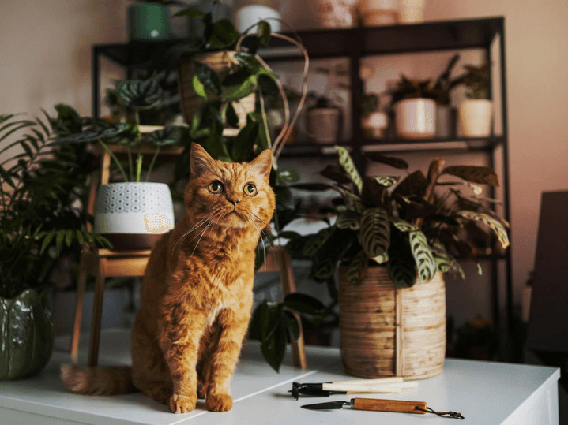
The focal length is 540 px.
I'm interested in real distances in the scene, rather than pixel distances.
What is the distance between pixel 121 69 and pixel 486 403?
247cm

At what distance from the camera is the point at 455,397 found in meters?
0.97

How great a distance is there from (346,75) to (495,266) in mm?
1092

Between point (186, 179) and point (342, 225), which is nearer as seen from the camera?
point (342, 225)

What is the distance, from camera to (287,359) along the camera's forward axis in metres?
1.35

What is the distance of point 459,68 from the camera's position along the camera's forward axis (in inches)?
96.2

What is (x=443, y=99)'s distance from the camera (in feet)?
7.48

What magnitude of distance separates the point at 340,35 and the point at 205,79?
1193mm

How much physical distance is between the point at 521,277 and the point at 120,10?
2.32 m

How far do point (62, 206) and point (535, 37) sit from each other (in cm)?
200

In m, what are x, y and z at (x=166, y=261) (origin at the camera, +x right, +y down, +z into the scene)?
(-0.21, 0.09, 0.96)

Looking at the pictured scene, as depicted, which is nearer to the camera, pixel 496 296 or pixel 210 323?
pixel 210 323

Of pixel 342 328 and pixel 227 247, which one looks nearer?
pixel 227 247

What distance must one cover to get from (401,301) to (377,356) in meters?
0.12

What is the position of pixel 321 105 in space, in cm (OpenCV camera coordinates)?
(16, -47, 233)

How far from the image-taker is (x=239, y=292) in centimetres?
92

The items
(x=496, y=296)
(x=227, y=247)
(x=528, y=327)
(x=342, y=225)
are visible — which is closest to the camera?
(x=227, y=247)

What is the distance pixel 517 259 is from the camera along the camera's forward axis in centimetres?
226

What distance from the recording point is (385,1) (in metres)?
2.27

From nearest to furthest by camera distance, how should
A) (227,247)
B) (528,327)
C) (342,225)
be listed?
(227,247)
(342,225)
(528,327)

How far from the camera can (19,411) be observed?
3.12 ft

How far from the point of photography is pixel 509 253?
2.11 meters

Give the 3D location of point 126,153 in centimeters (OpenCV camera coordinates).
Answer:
(-42, -16, 143)
